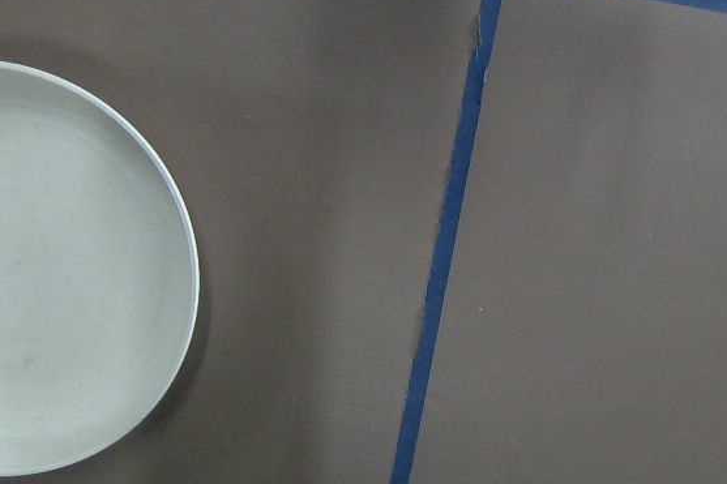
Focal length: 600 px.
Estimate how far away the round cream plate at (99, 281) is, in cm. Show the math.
Actual size ≈ 17.8 cm
Opposite edges: (99, 101), (99, 450)
Apparent size = 450 - 101 = 349 px
Distance from the camera = focal length * actual size / apparent size = 600 * 17.8 / 349 = 30.6 cm
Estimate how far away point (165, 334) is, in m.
0.307
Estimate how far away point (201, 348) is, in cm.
32.2
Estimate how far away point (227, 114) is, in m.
0.306
